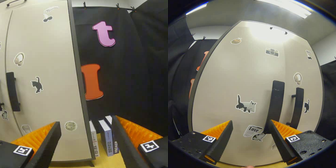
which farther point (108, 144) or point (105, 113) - Point (105, 113)
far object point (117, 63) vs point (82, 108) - Point (117, 63)
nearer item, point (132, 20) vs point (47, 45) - Point (47, 45)
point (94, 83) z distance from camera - 91 centimetres
